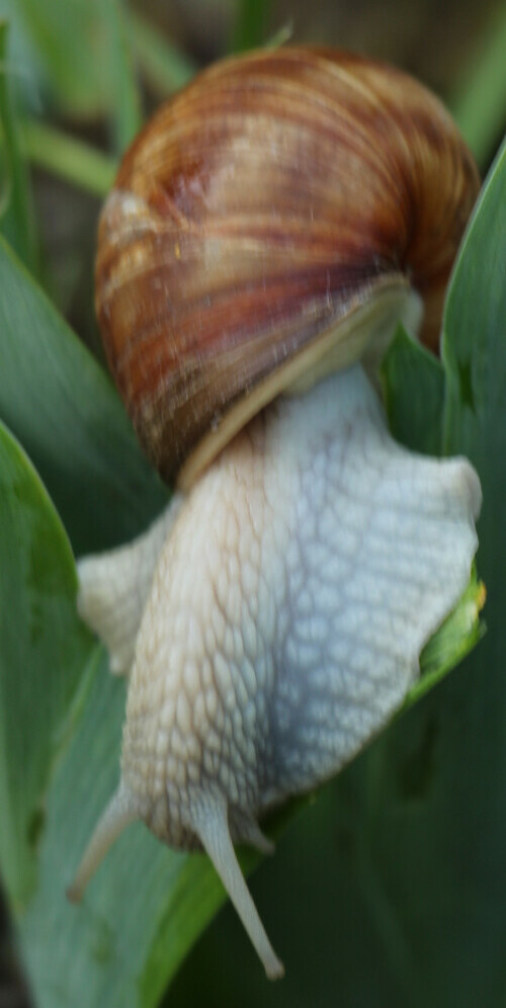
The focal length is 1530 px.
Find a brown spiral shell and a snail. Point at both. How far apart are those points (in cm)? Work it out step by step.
Brown spiral shell: at (269, 236), depth: about 12.9 cm
Snail: at (275, 437), depth: about 14.0 cm
Offset in the image plane: about 1.7 cm
Depth offset = 14.0 - 12.9 = 1.1 cm
Total distance = sqrt(offset in the image plane^2 + depth offset^2) = sqrt(1.7^2 + 1.1^2) = 2.0 cm
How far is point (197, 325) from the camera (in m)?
0.130
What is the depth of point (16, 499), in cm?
12.7
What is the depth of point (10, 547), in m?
0.129
